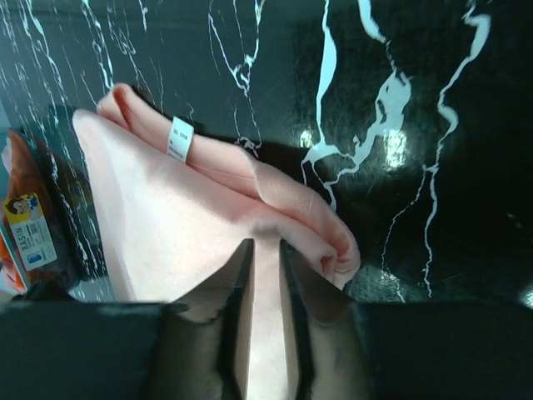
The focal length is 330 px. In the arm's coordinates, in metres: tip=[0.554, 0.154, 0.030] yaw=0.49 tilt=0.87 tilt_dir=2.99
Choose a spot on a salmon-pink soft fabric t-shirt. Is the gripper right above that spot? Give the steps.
Salmon-pink soft fabric t-shirt: pixel (175, 218)
Where the gripper would land: (265, 246)
Error right in the image ≈ -0.066 m
Error up in the image ≈ -0.005 m, ignoring height (the point only appears above the landing spot because of the viewpoint)
Image right, in the arm's axes = (cos(yaw), sin(yaw)) = (cos(0.49), sin(0.49)) = (0.882, 0.471)
Image up, in the arm's axes = (-sin(yaw), cos(yaw)) = (-0.471, 0.882)
Move = error right * image right + error up * image up = -0.066 * (0.882, 0.471) + (-0.005) * (-0.471, 0.882) = (-0.056, -0.035) m
New position = tip + move = (0.554, 0.154) + (-0.056, -0.035) = (0.498, 0.119) m
Length of the move = sqrt((-0.056)^2 + (-0.035)^2) = 0.066 m
Lined up (within 0.02 m)? 0.066 >= 0.02, so no
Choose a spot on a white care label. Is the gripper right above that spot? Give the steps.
White care label: pixel (180, 137)
Where the gripper would land: (265, 246)
Error right in the image ≈ -0.079 m
Error up in the image ≈ 0.037 m
Image right, in the arm's axes = (cos(yaw), sin(yaw)) = (cos(0.49), sin(0.49)) = (0.882, 0.471)
Image up, in the arm's axes = (-sin(yaw), cos(yaw)) = (-0.471, 0.882)
Move = error right * image right + error up * image up = -0.079 * (0.882, 0.471) + 0.037 * (-0.471, 0.882) = (-0.087, -0.005) m
New position = tip + move = (0.554, 0.154) + (-0.087, -0.005) = (0.467, 0.149) m
Length of the move = sqrt((-0.087)^2 + (-0.005)^2) = 0.087 m
Lined up (within 0.02 m)? 0.087 >= 0.02, so no
